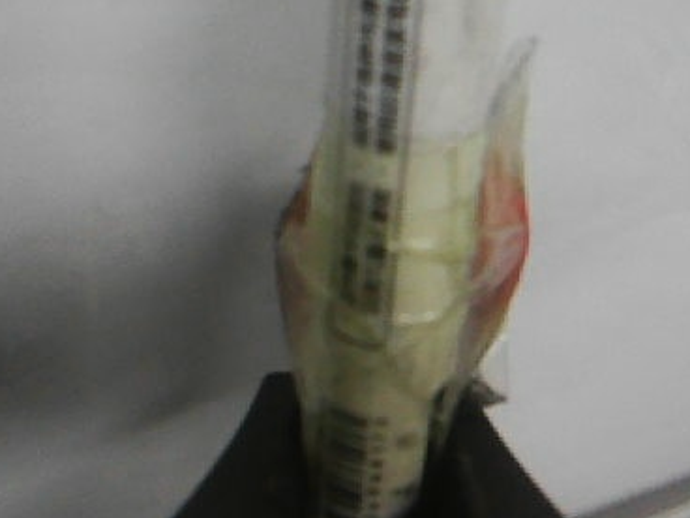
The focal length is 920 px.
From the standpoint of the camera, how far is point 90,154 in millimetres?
129

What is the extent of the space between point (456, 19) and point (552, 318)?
101mm

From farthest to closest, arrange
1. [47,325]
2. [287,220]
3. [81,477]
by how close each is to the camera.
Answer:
[81,477], [47,325], [287,220]

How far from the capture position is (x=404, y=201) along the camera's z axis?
8.2 cm

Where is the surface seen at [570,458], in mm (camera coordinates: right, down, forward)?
(46, 40, 191)

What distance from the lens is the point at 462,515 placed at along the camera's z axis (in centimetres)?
8.6

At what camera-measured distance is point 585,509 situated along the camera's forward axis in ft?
0.665

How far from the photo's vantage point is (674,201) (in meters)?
0.156

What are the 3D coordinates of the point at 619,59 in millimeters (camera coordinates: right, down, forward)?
(41, -30, 137)

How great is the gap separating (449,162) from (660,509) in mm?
150

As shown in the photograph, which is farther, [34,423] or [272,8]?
[34,423]

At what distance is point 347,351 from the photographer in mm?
91

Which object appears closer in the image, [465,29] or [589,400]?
[465,29]

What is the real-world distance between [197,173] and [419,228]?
5.8 centimetres

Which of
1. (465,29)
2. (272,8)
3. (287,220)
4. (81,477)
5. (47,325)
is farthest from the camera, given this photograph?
(81,477)

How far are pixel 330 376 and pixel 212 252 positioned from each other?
54 millimetres

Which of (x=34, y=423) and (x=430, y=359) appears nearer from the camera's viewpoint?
(x=430, y=359)

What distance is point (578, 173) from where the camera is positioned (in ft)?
0.485

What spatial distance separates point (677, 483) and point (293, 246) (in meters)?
0.143

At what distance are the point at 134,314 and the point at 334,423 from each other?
0.196 feet

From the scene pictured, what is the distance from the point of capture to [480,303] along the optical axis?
0.317ft

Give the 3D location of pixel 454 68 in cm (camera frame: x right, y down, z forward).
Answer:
(0.9, -1.6, 7.6)

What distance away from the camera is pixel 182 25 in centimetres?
12.0
